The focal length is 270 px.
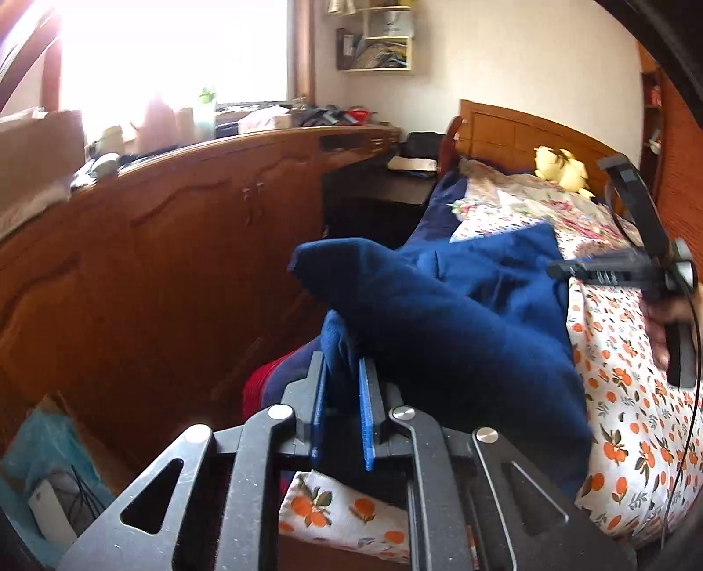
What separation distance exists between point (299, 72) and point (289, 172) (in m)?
1.020

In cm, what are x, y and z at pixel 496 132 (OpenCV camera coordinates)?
(99.3, -106.6, 132.6)

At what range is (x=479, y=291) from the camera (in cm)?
24.0

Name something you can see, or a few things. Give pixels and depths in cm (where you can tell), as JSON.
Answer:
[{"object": "folded dark blue garment", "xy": [462, 316], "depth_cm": 10.0}, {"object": "teal box", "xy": [46, 471]}, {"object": "long wooden cabinet", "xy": [176, 246], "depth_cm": 46.0}]

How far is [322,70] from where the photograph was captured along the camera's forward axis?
1.264 metres

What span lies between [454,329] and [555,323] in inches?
7.31

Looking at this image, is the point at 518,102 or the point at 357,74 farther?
the point at 357,74

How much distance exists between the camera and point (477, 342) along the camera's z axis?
96 millimetres

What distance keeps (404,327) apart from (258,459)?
69mm

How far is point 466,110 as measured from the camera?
1.350 m

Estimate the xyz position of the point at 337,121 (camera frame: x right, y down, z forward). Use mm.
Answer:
(-32, -853, 1130)

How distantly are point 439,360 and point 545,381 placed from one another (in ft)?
0.167

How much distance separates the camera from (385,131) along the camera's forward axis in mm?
1420

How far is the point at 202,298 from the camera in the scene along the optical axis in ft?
1.836

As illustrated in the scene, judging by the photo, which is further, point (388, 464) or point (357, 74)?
point (357, 74)

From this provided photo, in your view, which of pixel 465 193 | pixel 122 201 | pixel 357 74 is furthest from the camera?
pixel 357 74

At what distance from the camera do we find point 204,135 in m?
0.685

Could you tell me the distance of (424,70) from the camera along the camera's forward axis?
1.336 m
